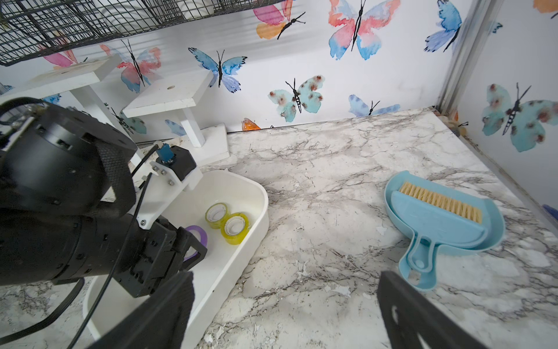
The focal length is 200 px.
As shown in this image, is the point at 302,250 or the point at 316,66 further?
the point at 316,66

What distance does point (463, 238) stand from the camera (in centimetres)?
25.5

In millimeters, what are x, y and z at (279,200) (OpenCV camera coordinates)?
(-1, 47, 370)

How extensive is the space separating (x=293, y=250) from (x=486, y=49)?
0.539m

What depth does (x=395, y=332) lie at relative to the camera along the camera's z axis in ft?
0.270

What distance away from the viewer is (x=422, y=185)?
0.333 metres

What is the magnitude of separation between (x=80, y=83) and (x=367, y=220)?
0.516 meters

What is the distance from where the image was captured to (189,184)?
0.232 meters

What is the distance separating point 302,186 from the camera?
1.261 feet

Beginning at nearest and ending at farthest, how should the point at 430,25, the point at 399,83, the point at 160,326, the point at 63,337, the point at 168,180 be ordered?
the point at 160,326
the point at 168,180
the point at 63,337
the point at 430,25
the point at 399,83

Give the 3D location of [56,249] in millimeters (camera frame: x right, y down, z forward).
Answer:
(-151, 48, 131)

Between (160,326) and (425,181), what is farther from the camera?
(425,181)

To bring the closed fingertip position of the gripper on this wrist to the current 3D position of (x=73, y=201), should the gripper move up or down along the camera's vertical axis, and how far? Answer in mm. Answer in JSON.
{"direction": "up", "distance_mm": 33}

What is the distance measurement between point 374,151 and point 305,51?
26.5cm

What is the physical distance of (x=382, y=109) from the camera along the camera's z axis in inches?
20.64

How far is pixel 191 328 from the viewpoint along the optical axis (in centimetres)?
20.4

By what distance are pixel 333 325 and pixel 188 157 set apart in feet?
0.829

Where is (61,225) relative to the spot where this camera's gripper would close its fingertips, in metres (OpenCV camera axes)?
(-0.152, -0.017, 0.039)

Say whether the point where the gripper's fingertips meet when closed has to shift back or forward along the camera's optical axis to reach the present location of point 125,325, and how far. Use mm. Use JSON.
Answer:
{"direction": "back", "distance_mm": 33}

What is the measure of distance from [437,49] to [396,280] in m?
0.553

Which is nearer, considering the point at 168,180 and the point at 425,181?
the point at 168,180

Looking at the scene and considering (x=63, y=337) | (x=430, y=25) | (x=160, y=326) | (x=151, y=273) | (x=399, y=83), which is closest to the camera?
(x=160, y=326)

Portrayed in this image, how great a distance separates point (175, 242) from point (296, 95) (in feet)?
1.415

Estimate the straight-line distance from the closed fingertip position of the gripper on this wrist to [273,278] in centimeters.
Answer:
20.2

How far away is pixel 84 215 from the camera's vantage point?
14.9cm

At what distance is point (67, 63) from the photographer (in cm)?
49.5

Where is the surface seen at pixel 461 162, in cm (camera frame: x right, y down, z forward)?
(33.5, -1.9, 36.1)
